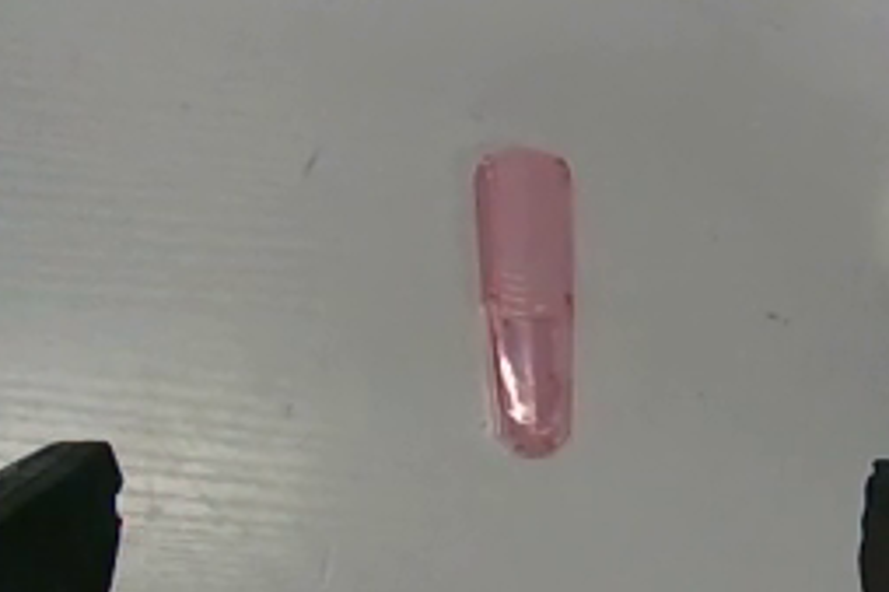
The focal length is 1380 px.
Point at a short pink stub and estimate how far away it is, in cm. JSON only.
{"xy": [523, 187], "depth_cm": 38.7}
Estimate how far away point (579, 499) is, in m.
0.385
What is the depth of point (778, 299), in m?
0.409
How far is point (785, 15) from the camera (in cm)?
42.7
